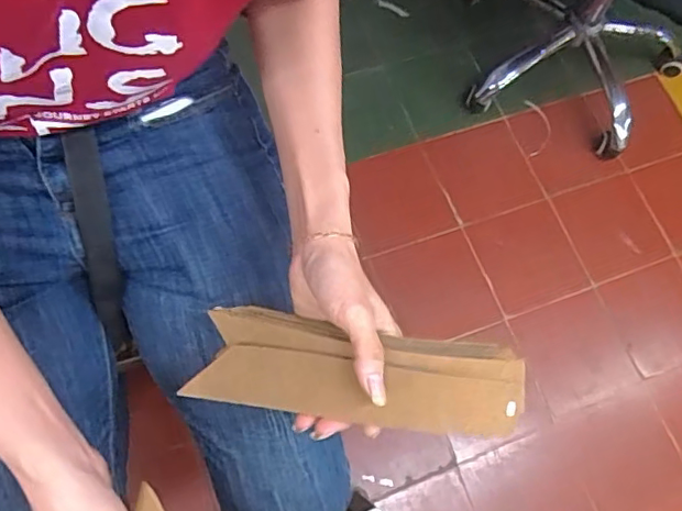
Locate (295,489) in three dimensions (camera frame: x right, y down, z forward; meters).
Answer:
(-0.039, 0.199, 0.523)

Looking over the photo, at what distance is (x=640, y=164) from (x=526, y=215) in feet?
0.93

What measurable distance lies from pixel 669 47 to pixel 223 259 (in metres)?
1.23

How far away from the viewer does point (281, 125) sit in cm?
45.3

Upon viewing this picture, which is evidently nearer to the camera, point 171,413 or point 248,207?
point 248,207

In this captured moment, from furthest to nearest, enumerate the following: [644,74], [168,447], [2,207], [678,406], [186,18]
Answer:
[644,74]
[678,406]
[168,447]
[2,207]
[186,18]

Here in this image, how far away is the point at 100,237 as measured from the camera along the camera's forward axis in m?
0.47

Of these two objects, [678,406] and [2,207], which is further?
[678,406]

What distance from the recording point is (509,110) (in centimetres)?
129.5

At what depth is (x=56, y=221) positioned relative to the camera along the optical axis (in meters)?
0.47

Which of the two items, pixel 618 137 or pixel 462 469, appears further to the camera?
pixel 618 137

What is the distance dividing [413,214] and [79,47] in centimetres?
96.9

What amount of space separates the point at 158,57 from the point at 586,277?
1.05 metres

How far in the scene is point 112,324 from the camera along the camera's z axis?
54.5 cm

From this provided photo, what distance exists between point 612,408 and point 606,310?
0.18 meters

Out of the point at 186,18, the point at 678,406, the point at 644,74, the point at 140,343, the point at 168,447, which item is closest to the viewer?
the point at 186,18

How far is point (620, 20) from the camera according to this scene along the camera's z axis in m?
1.22

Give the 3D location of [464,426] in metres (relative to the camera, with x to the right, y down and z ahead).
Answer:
(0.083, 0.115, 0.411)

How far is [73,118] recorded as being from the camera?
0.40m

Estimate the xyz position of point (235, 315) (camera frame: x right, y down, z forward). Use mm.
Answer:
(-76, 44, 446)

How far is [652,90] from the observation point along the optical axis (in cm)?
136.6

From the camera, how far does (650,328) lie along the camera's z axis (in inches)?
46.67

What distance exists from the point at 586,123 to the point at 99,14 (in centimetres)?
120.0
